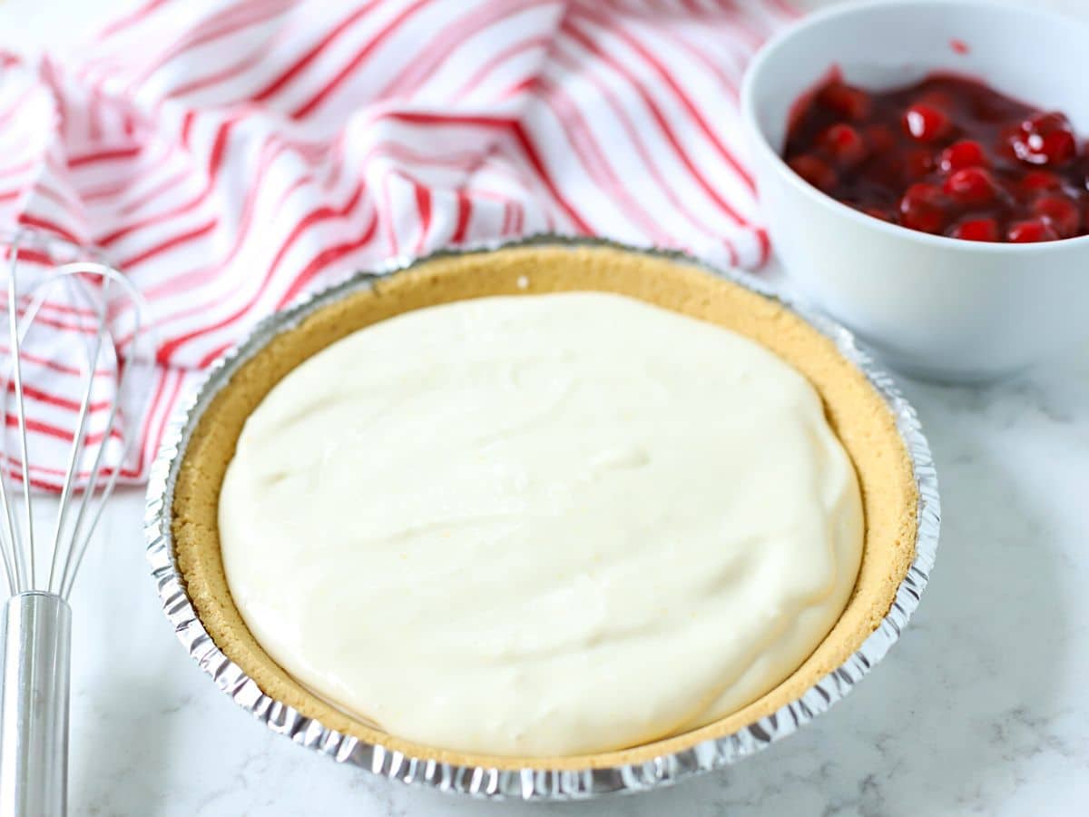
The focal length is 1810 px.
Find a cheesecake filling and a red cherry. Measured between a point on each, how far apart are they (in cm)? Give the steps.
Cheesecake filling: pixel (541, 523), depth: about 52.5 cm
Red cherry: pixel (1044, 140), depth: about 60.9 cm
Offset in the image plane: about 21.0 cm
Depth offset = 60.9 - 52.5 = 8.4 cm
Distance = sqrt(offset in the image plane^2 + depth offset^2) = sqrt(21.0^2 + 8.4^2) = 22.6 cm
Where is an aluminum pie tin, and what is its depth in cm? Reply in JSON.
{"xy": [526, 779], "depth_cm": 46.5}
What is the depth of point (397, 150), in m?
0.68
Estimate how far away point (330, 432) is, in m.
0.56
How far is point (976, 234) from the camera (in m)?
0.57
